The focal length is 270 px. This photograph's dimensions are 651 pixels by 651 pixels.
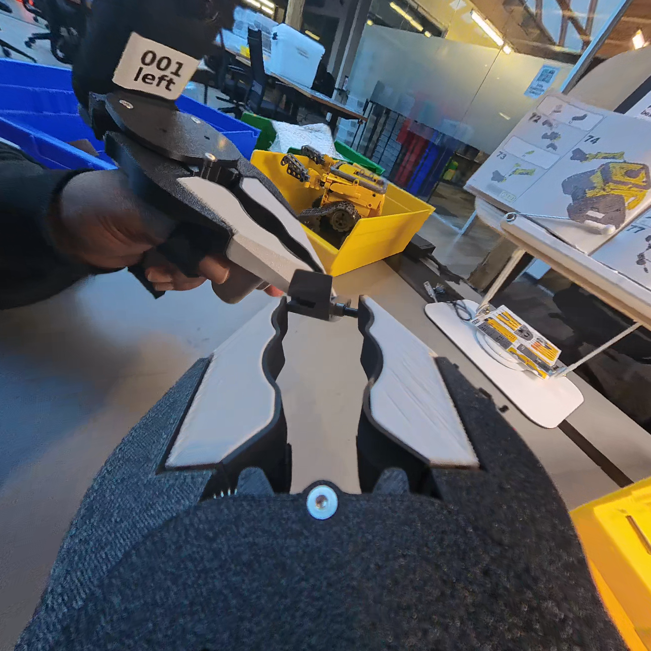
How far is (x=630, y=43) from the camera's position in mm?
3185

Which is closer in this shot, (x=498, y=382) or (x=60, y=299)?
(x=60, y=299)

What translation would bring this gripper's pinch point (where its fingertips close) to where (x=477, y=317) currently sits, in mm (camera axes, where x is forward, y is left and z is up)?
(307, -256, 0)

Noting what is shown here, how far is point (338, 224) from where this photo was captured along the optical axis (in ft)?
1.461

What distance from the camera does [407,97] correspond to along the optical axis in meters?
4.349

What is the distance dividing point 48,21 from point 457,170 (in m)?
4.838

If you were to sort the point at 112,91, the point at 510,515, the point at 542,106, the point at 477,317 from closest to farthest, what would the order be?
the point at 510,515
the point at 112,91
the point at 542,106
the point at 477,317

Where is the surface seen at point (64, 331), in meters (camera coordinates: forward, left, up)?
(0.220, 0.209, -0.004)

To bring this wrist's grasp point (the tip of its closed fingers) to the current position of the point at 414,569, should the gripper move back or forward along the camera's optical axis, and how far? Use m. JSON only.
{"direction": "back", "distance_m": 0.109}

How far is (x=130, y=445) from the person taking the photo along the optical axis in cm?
6.5

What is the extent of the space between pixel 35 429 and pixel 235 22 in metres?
5.866

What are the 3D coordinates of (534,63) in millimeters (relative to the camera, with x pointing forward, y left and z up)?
(3163, -2425, 3037)

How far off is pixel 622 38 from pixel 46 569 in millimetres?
5796

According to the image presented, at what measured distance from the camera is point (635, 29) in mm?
3001

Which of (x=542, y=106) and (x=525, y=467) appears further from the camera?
(x=542, y=106)

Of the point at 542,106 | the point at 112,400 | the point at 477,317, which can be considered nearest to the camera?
the point at 112,400

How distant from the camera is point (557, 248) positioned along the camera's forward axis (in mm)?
303

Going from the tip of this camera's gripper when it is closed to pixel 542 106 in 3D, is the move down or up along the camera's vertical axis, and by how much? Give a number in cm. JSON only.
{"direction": "up", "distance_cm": 25.9}

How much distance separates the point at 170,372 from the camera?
22.4 cm

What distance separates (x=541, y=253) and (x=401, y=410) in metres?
0.372

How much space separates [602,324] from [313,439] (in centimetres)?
203.9

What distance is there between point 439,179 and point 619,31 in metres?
2.207

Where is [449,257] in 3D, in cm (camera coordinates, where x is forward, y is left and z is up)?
(291.1, -132.1, 72.8)

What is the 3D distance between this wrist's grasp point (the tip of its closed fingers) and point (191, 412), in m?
0.095

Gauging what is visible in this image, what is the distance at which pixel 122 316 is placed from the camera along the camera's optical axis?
0.247 m

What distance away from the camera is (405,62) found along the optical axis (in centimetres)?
426.2

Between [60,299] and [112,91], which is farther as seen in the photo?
[60,299]
